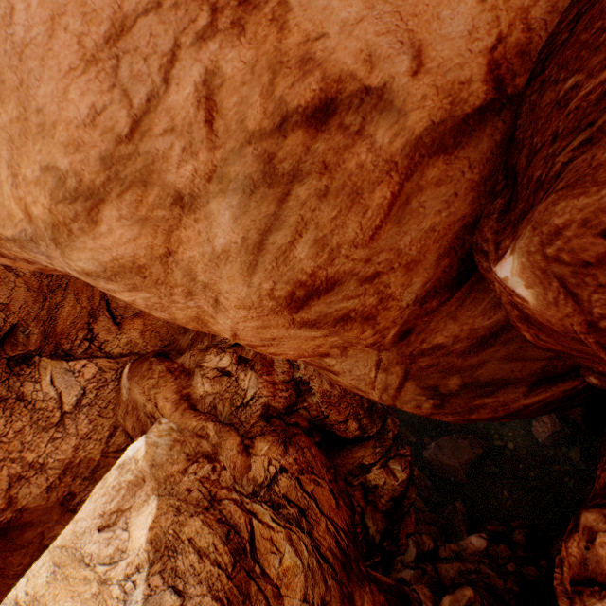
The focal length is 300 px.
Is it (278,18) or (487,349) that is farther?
(487,349)

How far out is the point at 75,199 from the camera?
4.88 metres

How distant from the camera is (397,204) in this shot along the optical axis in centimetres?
457

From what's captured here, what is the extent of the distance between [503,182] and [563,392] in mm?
5926

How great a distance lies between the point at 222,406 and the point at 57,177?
10650 millimetres

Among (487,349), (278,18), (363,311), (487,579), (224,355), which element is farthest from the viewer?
(487,579)

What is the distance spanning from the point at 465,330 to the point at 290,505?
28.8 ft

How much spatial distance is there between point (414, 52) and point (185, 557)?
12.6m

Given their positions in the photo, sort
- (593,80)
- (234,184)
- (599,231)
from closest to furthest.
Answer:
(599,231)
(593,80)
(234,184)

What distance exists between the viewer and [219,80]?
414cm

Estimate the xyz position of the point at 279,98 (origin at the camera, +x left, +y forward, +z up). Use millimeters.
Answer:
(323, 4215, 2852)

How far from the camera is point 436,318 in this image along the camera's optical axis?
6379 mm

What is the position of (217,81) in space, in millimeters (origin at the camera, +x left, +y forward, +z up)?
(1172, 4145, 3024)

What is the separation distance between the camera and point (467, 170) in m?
4.31

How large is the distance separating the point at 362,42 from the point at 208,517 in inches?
480

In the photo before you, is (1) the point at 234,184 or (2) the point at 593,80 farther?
(1) the point at 234,184

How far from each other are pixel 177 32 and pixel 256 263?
329 centimetres

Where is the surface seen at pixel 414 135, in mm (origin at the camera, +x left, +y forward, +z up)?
(-1543, 4203, 2318)

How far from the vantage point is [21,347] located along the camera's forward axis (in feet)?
51.6

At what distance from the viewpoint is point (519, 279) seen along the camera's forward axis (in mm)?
3951

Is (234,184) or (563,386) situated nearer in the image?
(234,184)

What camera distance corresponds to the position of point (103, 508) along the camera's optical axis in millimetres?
9969

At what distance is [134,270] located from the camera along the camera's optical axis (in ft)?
19.0
